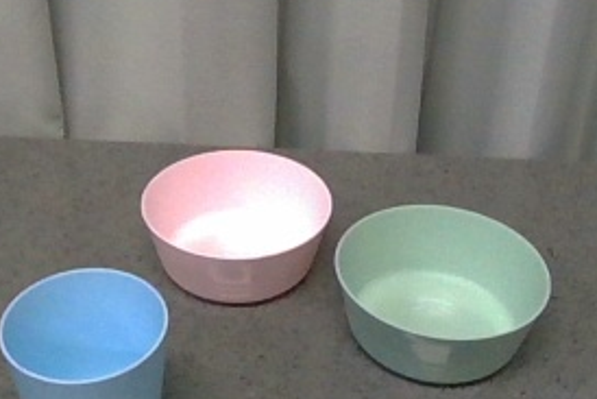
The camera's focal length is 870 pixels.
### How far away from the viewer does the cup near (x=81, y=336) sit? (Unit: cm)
43 centimetres

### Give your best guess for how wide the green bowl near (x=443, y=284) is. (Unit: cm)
11 centimetres

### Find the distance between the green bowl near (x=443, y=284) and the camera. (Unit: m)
0.54 metres

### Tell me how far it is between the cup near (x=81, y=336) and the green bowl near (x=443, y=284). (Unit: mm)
231 millimetres

